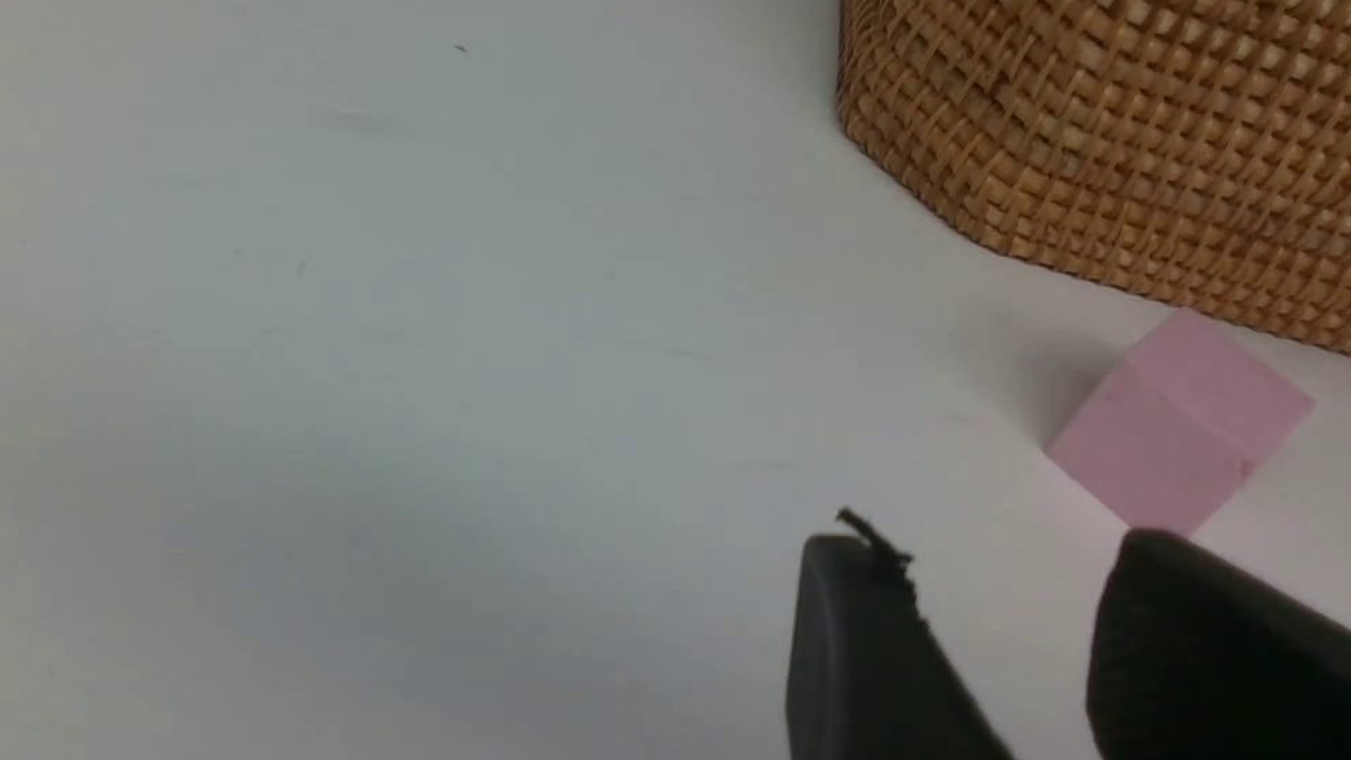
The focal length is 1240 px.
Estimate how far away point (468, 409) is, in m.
0.272
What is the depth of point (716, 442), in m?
0.282
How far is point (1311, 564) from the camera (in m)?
0.300
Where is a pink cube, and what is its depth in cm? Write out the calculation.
Position in the image: (1179, 437)
Edges: (1109, 507), (1247, 349)
Size in the image = sqrt((1247 - 1109)^2 + (507 - 349)^2) = 210 px
Actual size ≈ 4.8 cm
Distance = focal length * actual size / size in the image = 1240 * 4.8 / 210 = 28.3 cm
